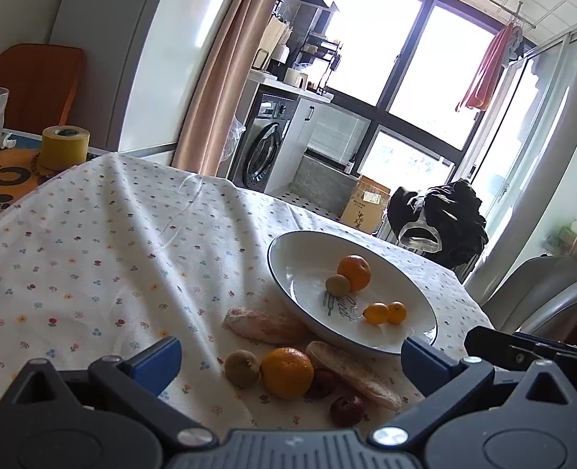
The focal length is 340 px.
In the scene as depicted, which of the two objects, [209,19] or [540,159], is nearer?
[209,19]

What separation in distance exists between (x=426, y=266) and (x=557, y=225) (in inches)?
40.14

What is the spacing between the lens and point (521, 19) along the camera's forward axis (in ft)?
4.759

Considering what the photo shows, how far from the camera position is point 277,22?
150.1 cm

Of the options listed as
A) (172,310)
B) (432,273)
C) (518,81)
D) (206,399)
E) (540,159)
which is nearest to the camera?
(206,399)

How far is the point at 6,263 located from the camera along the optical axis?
218 millimetres

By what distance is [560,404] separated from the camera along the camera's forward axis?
0.183ft

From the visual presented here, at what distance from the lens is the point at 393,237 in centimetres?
136.3

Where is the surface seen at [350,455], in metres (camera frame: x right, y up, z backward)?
(0.011, -0.040, -0.050)

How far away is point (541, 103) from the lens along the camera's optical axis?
1221mm

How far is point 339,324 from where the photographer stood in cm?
33.3

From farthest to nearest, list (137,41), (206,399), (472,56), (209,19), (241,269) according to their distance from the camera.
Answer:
(472,56) → (209,19) → (137,41) → (241,269) → (206,399)

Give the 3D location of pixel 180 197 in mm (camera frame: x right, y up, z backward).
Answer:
(-156, 55, -464)

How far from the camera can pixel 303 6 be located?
2.478 meters

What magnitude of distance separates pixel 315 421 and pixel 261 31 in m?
1.339

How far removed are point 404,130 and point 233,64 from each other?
192.7 cm

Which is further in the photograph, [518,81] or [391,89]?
[391,89]

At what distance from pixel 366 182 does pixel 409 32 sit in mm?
1438

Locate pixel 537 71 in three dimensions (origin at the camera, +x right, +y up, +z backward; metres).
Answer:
(1.670, 1.149, -1.579)

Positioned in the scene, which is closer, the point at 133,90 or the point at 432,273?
the point at 432,273

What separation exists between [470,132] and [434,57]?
705 mm

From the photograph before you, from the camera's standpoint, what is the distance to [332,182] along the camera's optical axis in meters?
2.887

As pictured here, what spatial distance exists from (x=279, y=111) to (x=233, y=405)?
190.0 cm
